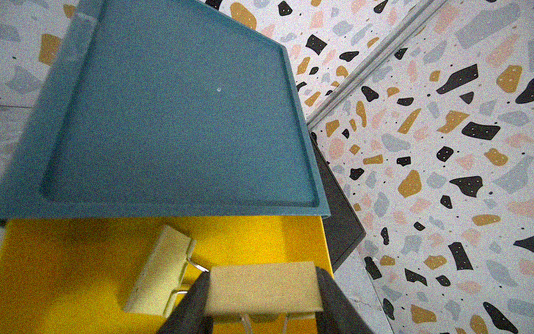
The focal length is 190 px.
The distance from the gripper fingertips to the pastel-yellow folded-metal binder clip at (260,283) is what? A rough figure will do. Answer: 18 mm
